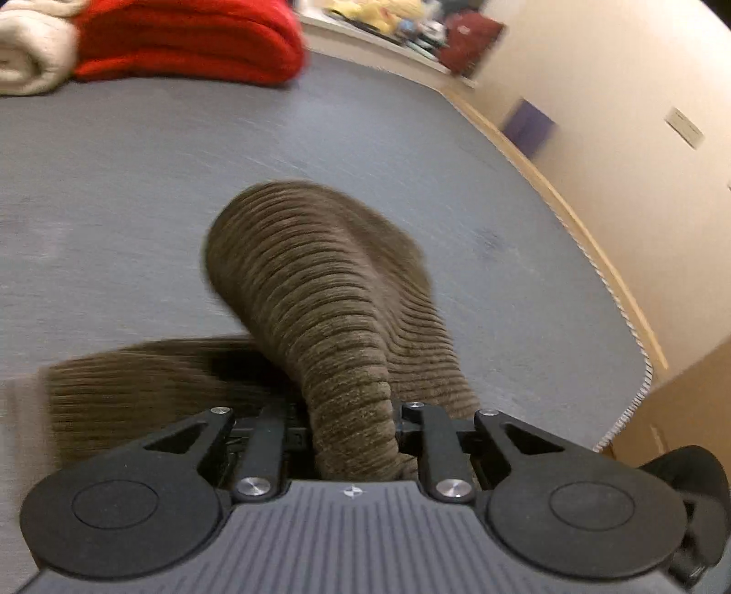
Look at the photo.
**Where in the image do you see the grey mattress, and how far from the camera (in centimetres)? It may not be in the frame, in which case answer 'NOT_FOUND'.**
(136, 192), 38 centimetres

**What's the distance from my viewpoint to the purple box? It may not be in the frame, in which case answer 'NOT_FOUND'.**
I'd say 127 centimetres.

